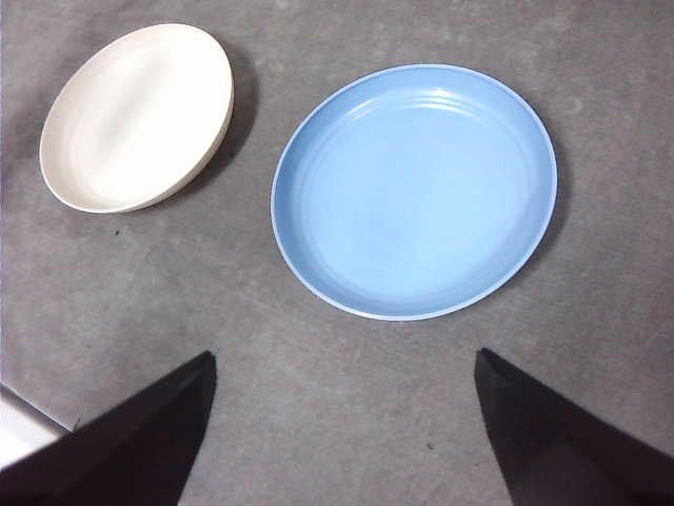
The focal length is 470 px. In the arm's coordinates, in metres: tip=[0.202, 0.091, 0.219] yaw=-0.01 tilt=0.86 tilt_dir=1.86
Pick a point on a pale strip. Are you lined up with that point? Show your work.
Pale strip: pixel (21, 426)
Going straight down, the gripper lands at: (445, 431)
Offset right in the picture ≈ -0.329 m
Offset up in the picture ≈ 0.007 m
Picture right, in the arm's axes = (cos(yaw), sin(yaw)) = (cos(-0.01), sin(-0.01)) = (1.000, -0.010)
Picture up, in the arm's axes = (-sin(yaw), cos(yaw)) = (0.010, 1.000)
Move = offset right × picture right + offset up × picture up = -0.329 × (1.000, -0.010) + 0.007 × (0.010, 1.000) = (-0.329, 0.010) m
New position = tip + move = (0.202, 0.091) + (-0.329, 0.010) = (-0.127, 0.101) m
Length of the move = √((-0.329)² + 0.010²) = 0.329 m
Lined up (within 0.02 m)? 0.329 ≥ 0.02, so no
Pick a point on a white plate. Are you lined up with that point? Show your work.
White plate: pixel (137, 117)
Going straight down, the gripper lands at: (445, 431)
Offset right in the picture ≈ -0.265 m
Offset up in the picture ≈ 0.283 m
Picture right, in the arm's axes = (cos(yaw), sin(yaw)) = (cos(-0.01), sin(-0.01)) = (1.000, -0.010)
Picture up, in the arm's axes = (-sin(yaw), cos(yaw)) = (0.010, 1.000)
Move = offset right × picture right + offset up × picture up = -0.265 × (1.000, -0.010) + 0.283 × (0.010, 1.000) = (-0.262, 0.286) m
New position = tip + move = (0.202, 0.091) + (-0.262, 0.286) = (-0.060, 0.377) m
Length of the move = √((-0.262)² + 0.286²) = 0.388 m
Lined up (within 0.02 m)? 0.388 ≥ 0.02, so no
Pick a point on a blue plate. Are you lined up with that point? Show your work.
Blue plate: pixel (415, 189)
Going straight down, the gripper lands at: (445, 431)
Offset right in the picture ≈ -0.007 m
Offset up in the picture ≈ 0.169 m
Picture right, in the arm's axes = (cos(yaw), sin(yaw)) = (cos(-0.01), sin(-0.01)) = (1.000, -0.010)
Picture up, in the arm's axes = (-sin(yaw), cos(yaw)) = (0.010, 1.000)
Move = offset right × picture right + offset up × picture up = -0.007 × (1.000, -0.010) + 0.169 × (0.010, 1.000) = (-0.005, 0.169) m
New position = tip + move = (0.202, 0.091) + (-0.005, 0.169) = (0.197, 0.260) m
Length of the move = √((-0.005)² + 0.169²) = 0.169 m
Lined up (within 0.02 m)? 0.169 ≥ 0.02, so no
